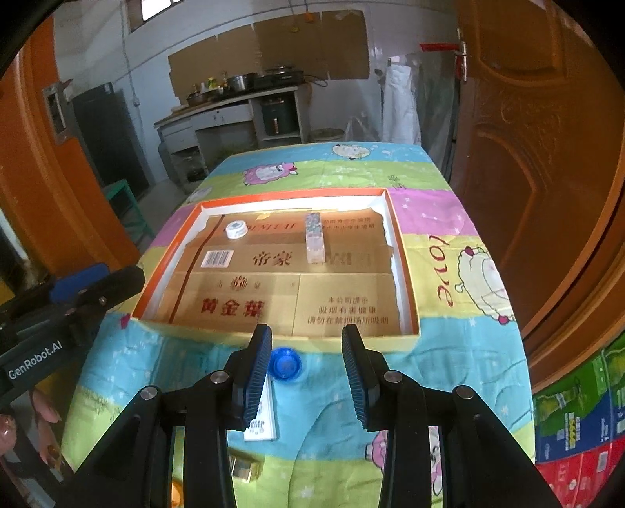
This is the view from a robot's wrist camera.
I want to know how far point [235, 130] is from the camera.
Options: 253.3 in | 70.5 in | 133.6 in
70.5 in
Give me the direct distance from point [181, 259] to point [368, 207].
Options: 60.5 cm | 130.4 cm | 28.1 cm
28.1 cm
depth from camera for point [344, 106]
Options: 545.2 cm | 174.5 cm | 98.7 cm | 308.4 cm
174.5 cm
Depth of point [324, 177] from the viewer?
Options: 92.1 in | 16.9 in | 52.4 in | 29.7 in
16.9 in
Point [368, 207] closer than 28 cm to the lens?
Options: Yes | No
No
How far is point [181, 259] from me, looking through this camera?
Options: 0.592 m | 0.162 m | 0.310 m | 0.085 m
0.310 m
